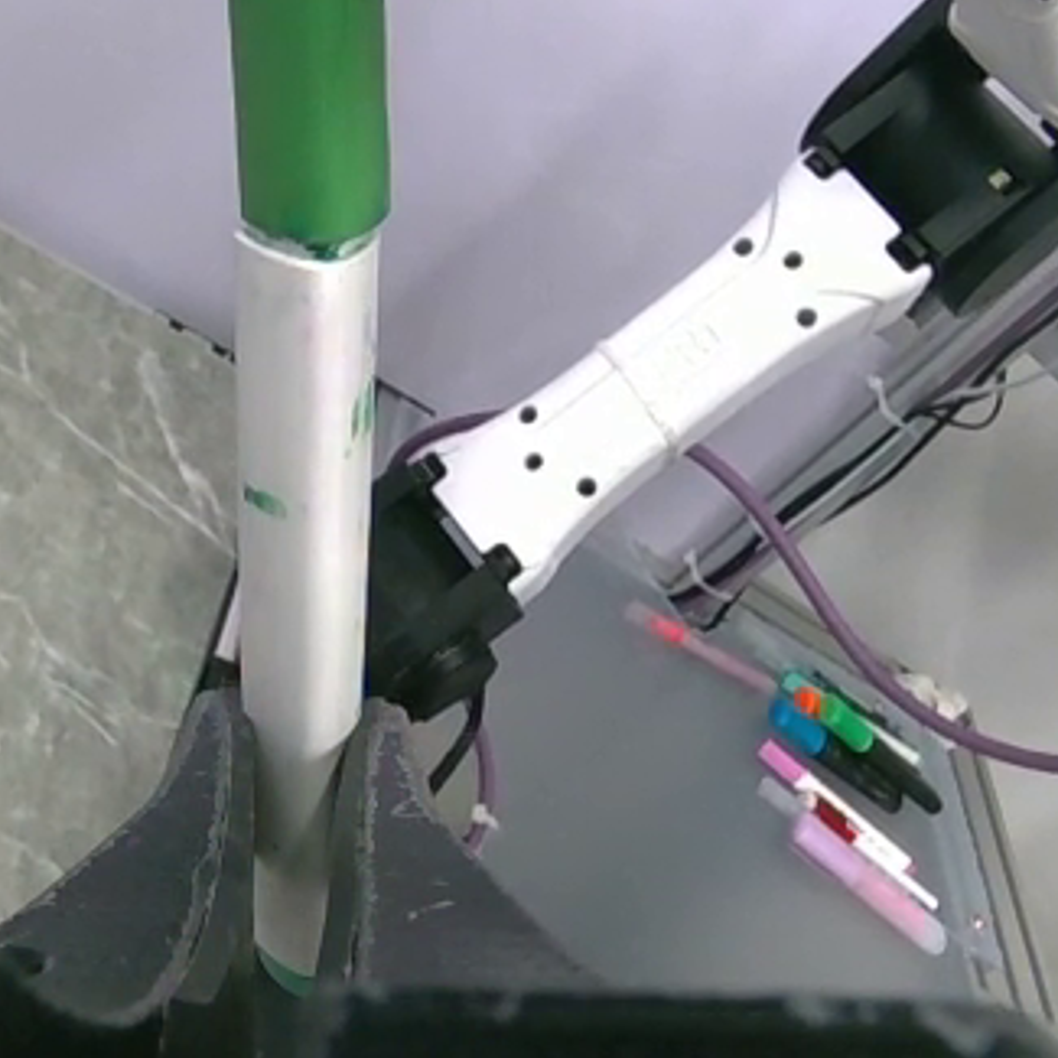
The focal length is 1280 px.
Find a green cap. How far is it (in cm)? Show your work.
Position in the image: (307, 17)
Endpoints: (231, 35), (384, 30)
Size in the image = √((384 − 231)² + (35 − 30)²) = 153 px
Physical size ≈ 1.1 cm
Depth = focal length × physical size ÷ size in the image = 1280 × 1.1 ÷ 153 = 9.2 cm
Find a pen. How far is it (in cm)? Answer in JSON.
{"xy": [304, 538], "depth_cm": 11.6}
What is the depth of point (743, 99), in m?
0.670
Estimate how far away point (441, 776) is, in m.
0.603
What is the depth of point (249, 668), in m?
0.128
